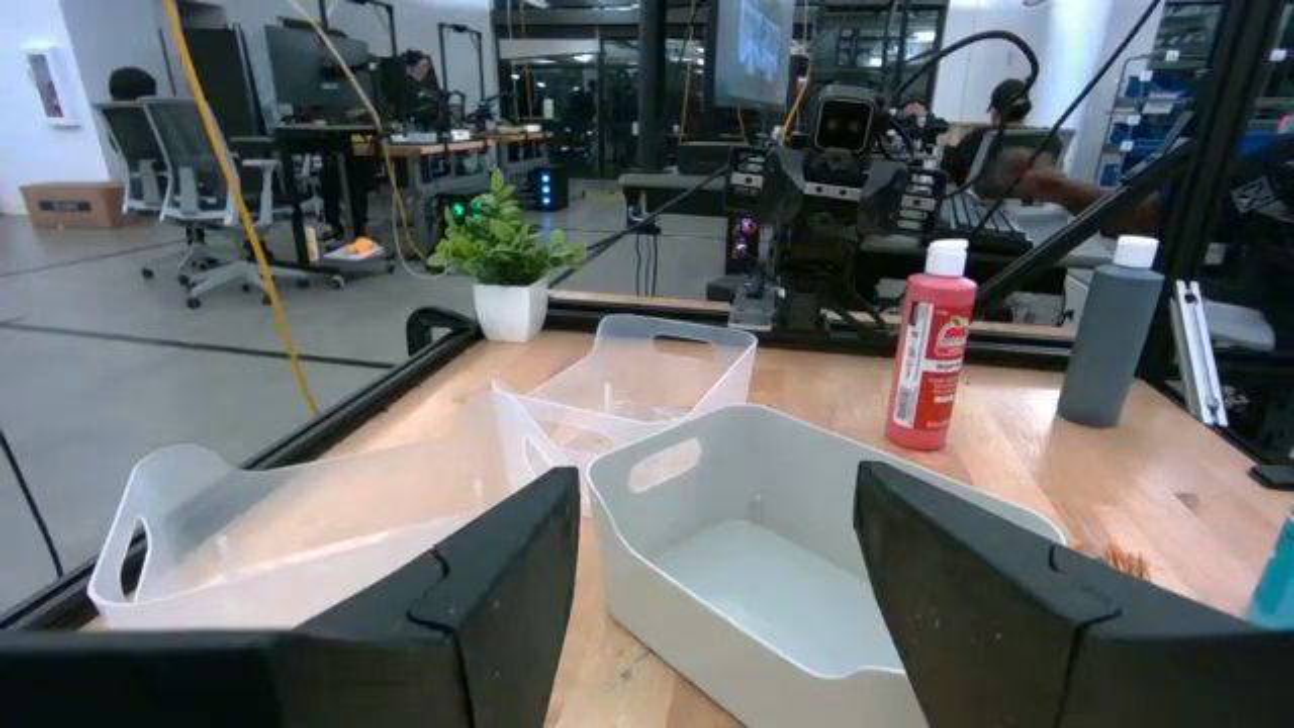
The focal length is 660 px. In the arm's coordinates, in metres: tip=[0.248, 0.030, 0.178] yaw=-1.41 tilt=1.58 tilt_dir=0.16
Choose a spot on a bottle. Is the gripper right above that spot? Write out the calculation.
Bottle: pixel (941, 290)
Spot straight below the gripper: below the image
Gap right in the image ≈ 0.201 m
Gap up in the image ≈ 0.377 m
Image right, in the arm's axes = (cos(yaw), sin(yaw)) = (cos(-1.41), sin(-1.41)) = (0.160, -0.987)
Image up, in the arm's axes = (-sin(yaw), cos(yaw)) = (0.987, 0.160)
Move = gap right × image right + gap up × image up = 0.201 × (0.160, -0.987) + 0.377 × (0.987, 0.160) = (0.404, -0.138) m
New position = tip + move = (0.248, 0.030) + (0.404, -0.138) = (0.652, -0.108) m
Distance to move = √(0.404² + (-0.138)²) = 0.427 m
Lined up (within 0.02 m)? 0.427 ≥ 0.02, so no
